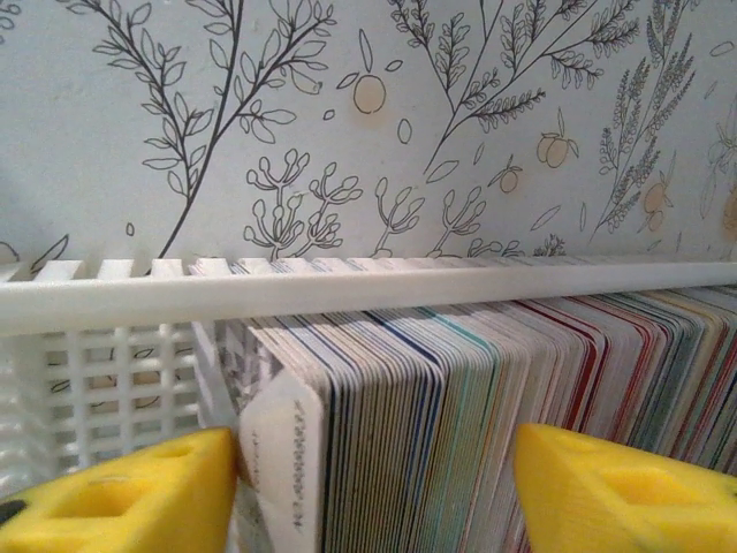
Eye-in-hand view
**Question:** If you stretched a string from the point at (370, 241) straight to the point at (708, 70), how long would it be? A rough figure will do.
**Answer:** around 14 centimetres

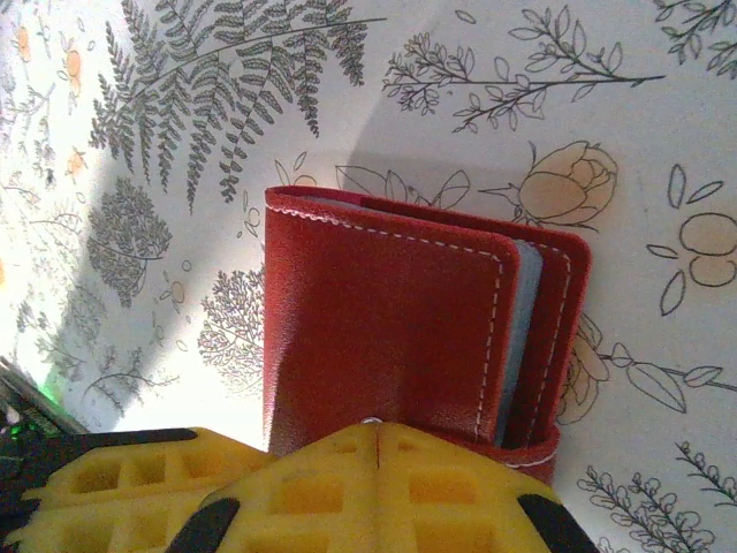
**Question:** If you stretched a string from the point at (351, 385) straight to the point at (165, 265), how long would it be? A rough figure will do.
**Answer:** around 12 centimetres

